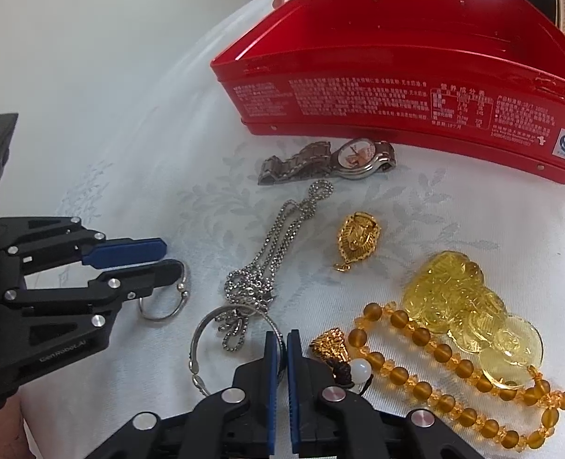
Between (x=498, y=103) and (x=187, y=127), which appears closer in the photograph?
(x=498, y=103)

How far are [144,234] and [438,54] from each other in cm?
22.8

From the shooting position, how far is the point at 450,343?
9.7 cm

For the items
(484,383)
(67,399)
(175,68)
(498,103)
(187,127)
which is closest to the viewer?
(484,383)

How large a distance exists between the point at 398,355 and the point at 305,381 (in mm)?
47

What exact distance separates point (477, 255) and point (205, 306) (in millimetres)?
146

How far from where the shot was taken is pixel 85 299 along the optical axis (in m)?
0.114

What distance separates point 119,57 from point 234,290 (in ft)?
2.042

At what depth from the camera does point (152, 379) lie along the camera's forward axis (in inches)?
5.46

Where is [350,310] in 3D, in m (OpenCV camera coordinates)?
(0.031, 0.036, 0.123)

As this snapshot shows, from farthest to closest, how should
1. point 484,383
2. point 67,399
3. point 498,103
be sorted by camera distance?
point 67,399, point 498,103, point 484,383

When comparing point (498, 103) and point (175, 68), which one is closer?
point (498, 103)

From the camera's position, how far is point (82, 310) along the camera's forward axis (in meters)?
0.113

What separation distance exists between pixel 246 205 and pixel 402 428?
150 mm

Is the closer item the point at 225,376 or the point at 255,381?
the point at 255,381

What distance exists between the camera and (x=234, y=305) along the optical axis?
143mm

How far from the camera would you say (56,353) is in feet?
0.277

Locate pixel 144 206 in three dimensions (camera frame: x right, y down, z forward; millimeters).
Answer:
(-121, -23, 231)

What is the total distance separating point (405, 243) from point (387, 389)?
69 millimetres

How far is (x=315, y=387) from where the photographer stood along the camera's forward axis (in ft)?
0.266

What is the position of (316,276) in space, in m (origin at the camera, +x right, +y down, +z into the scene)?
(0.017, 0.023, 0.138)

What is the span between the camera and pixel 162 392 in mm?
132

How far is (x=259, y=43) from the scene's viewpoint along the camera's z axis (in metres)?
0.210
